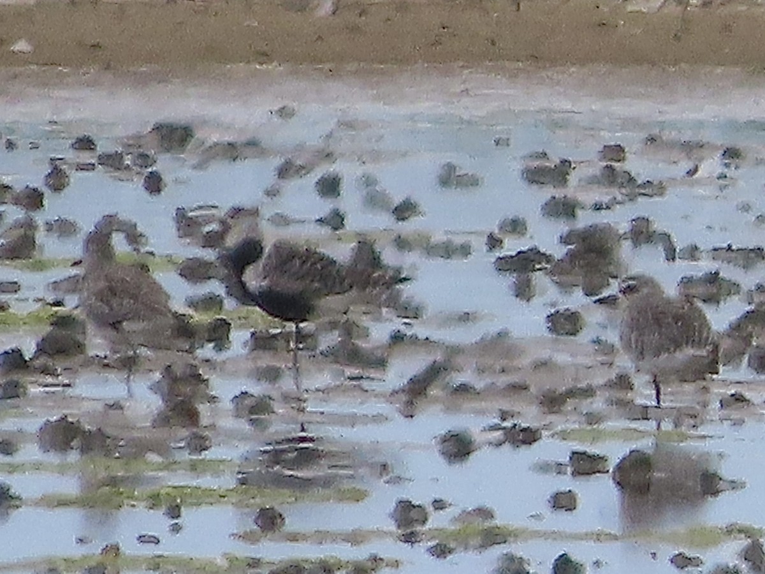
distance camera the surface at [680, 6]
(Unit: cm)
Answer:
284.7 cm
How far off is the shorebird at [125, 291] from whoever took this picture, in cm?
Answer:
271.2 cm
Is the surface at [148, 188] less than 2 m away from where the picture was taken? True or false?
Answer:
False
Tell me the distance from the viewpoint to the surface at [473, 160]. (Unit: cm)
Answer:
289.4 cm
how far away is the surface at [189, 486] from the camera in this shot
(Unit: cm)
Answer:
260.6 cm
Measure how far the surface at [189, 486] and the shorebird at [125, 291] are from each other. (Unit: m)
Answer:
0.284 m
